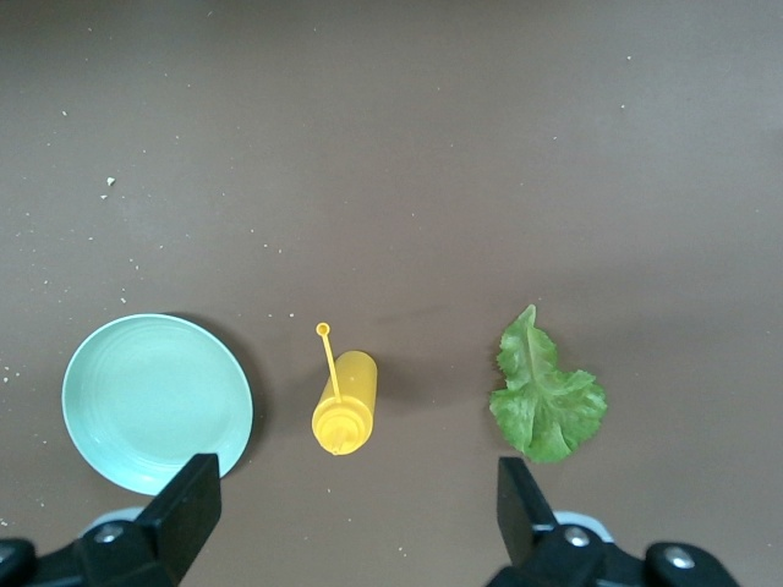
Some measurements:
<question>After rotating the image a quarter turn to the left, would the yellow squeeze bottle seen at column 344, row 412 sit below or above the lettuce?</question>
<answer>below</answer>
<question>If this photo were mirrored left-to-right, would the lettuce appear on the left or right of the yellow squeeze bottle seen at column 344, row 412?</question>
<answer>left</answer>
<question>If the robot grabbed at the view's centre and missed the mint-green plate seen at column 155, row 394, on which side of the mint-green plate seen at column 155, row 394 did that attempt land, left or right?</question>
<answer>right</answer>
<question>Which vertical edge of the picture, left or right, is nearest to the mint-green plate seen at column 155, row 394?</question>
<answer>left</answer>
